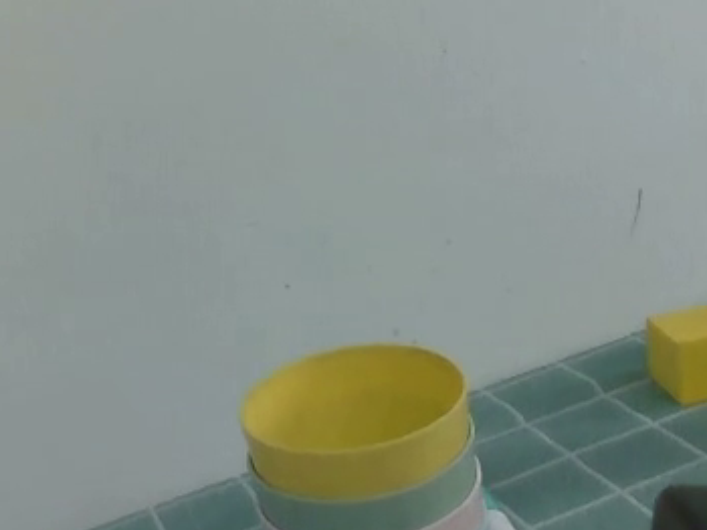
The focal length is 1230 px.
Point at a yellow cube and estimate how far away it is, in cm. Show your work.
Pixel: (693, 344)
Edges: (688, 311), (705, 398)
Apparent span = √((705 - 688)² + (398 - 311)²) = 89 px
Real span ≈ 4.6 cm
Depth = focal length × real span / apparent span = 1230 × 4.6 / 89 = 63.6 cm
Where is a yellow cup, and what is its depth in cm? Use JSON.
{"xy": [356, 421], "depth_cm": 45.7}
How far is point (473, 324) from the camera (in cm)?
68.7
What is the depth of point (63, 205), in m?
0.588
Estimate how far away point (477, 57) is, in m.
0.641
